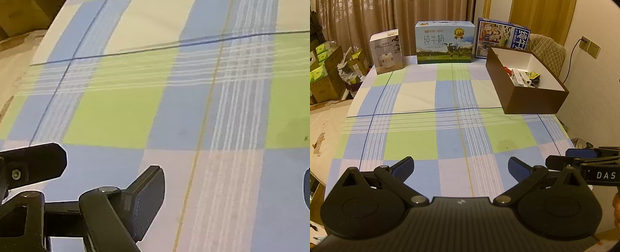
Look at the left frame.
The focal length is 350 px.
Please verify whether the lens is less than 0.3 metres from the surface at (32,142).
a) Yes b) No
b)
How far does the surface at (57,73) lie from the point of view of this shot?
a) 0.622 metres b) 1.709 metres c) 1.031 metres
a)
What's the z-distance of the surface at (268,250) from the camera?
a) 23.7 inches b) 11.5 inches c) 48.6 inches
b)
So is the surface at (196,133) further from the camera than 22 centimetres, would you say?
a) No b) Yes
b)
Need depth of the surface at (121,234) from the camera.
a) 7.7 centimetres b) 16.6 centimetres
a)
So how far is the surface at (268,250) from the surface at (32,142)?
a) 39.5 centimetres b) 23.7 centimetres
a)
